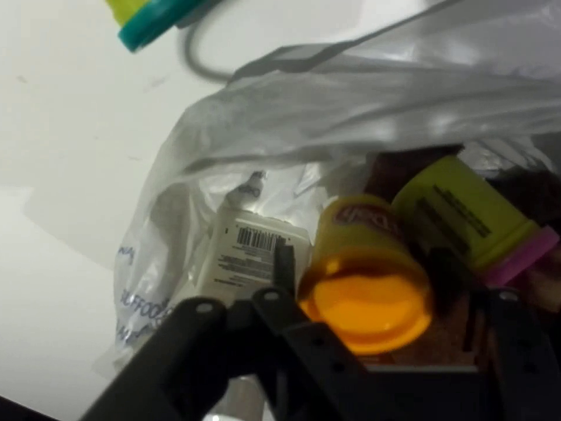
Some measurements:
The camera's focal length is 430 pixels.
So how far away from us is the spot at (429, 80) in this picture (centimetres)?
approx. 15.9 cm
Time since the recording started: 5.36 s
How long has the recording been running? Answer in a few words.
5.36 seconds
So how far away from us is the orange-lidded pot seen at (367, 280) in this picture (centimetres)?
approx. 14.8 cm
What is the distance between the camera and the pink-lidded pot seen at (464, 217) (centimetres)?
approx. 17.7 cm
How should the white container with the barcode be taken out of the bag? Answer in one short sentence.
Lift it out slowly so that it doesn't snag or tear the thin plastic.
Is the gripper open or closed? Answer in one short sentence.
The gripper is open, with its fingers apart.
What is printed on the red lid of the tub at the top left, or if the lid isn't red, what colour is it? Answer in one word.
Teal
